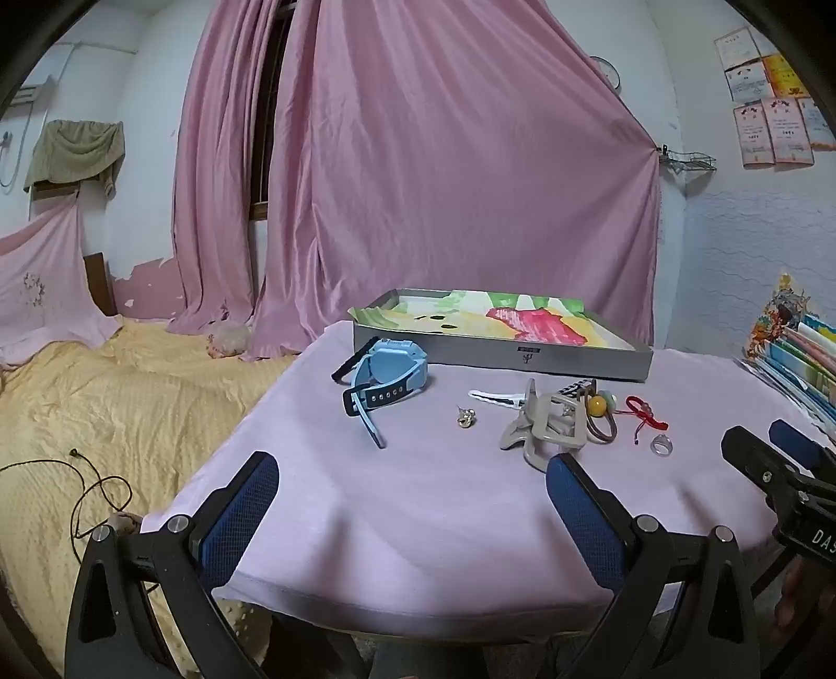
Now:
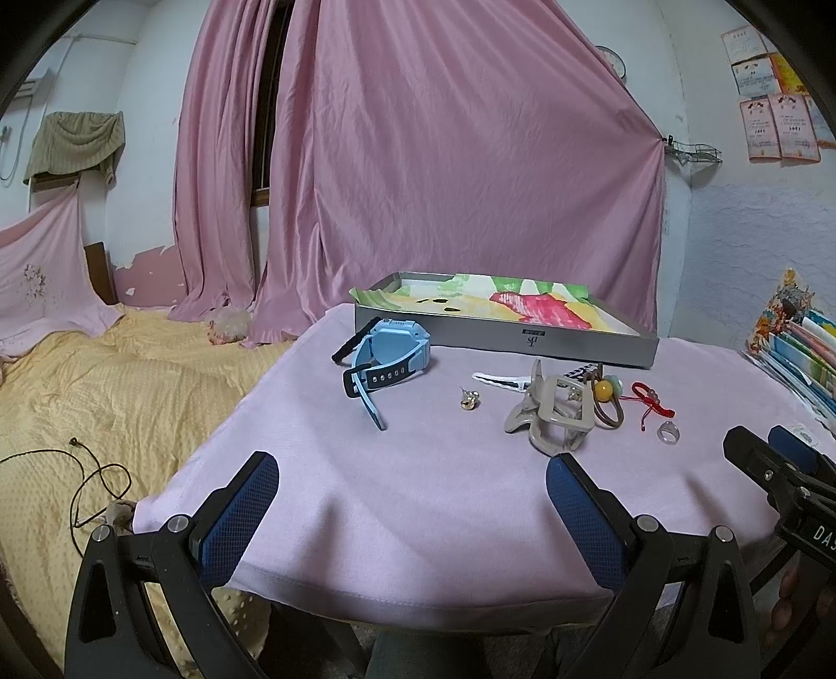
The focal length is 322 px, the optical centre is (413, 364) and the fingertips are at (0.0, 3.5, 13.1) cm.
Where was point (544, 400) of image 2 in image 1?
[538, 418]
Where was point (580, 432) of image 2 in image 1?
[572, 449]
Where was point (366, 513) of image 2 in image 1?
[367, 528]
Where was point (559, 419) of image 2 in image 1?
[552, 437]
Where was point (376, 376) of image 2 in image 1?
[375, 396]
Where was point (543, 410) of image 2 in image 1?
[537, 428]
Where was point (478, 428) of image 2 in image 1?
[474, 445]
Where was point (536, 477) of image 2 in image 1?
[532, 491]
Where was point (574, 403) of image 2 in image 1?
[568, 419]
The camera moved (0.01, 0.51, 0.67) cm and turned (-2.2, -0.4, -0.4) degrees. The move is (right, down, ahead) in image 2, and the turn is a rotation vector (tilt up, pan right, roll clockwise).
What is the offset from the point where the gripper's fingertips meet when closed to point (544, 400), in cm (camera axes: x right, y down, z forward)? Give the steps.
Match in image 1: (538, 418)
Lens distortion: small
Corrected for the turn = (538, 418) rotated by (2.2, 0.4, 0.4) degrees = (540, 406)
Shift in y = 406 - 400 = 6 px, too small to triangulate
Depth: about 19.0 cm
Right of the camera: about 8.3 cm
Down from the camera: about 2.3 cm
Offset = (right, down, depth) - fingertips = (8.3, 2.3, 19.0) - (0.0, 3.5, 13.1) = (8.3, -1.2, 5.9) cm
Between the fingers? no
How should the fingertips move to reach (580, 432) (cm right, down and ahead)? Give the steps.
Match in image 1: (572, 449)
Lens distortion: too large to triangulate
Depth: about 18.3 cm
Right of the camera: about 10.7 cm
Down from the camera: about 4.4 cm
Offset = (right, down, depth) - fingertips = (10.7, 4.4, 18.3) - (0.0, 3.5, 13.1) = (10.7, 0.9, 5.2) cm
Between the fingers? no
